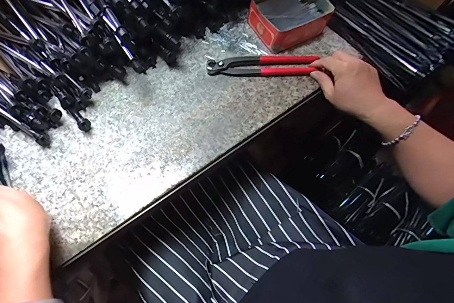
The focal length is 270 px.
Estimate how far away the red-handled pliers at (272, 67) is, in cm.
46.4
